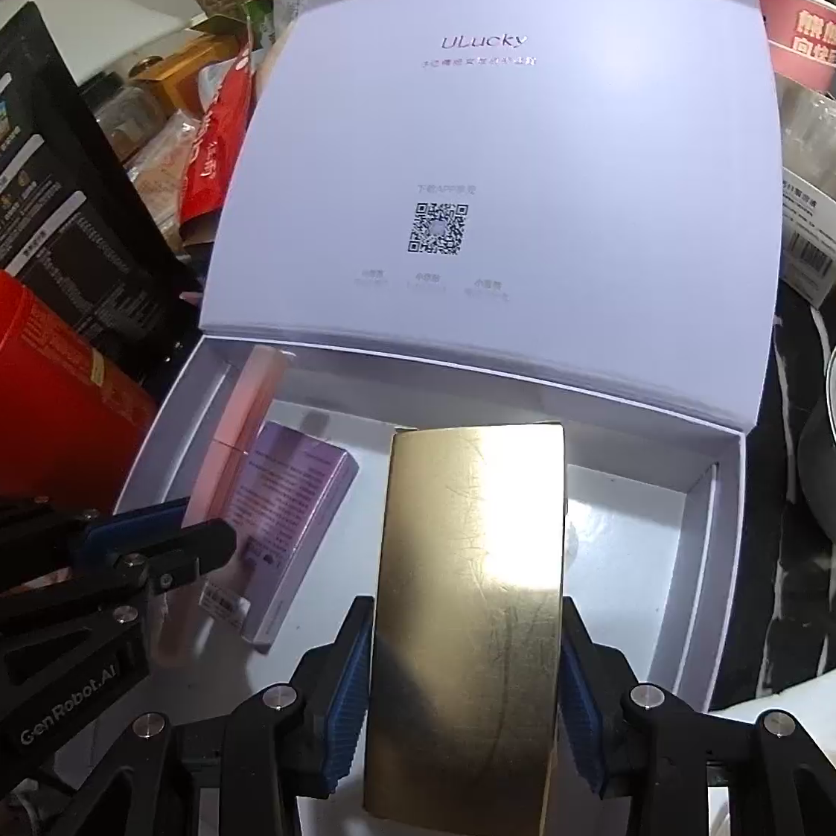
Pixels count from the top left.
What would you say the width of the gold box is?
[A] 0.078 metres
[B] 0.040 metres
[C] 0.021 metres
[B]
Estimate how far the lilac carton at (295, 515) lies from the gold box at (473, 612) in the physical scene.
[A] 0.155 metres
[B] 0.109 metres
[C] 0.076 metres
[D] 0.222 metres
[B]
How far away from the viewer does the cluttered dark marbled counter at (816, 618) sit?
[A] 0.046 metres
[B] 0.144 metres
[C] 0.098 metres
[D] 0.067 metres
[B]
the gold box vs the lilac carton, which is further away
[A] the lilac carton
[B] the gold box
[A]
